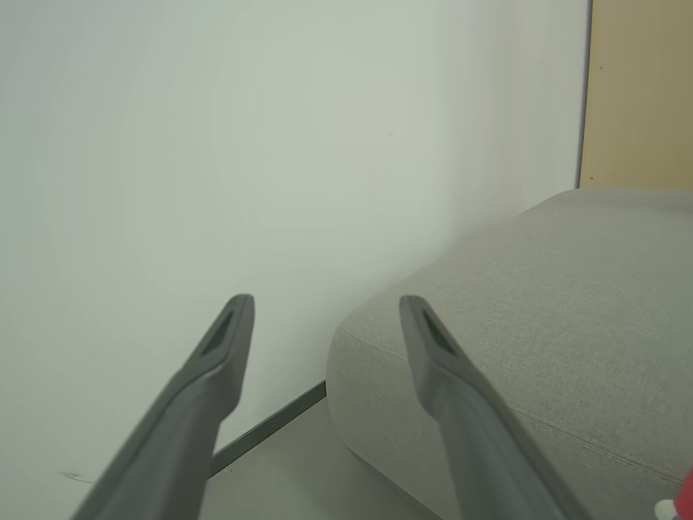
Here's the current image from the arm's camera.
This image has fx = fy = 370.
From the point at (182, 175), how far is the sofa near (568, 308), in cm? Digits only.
65.3
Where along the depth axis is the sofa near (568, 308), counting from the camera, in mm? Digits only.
517
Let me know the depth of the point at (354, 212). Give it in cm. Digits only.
92.1
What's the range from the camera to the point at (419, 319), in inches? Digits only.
3.6
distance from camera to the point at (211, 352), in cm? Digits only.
8.3
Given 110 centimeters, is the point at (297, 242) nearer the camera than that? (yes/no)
Yes
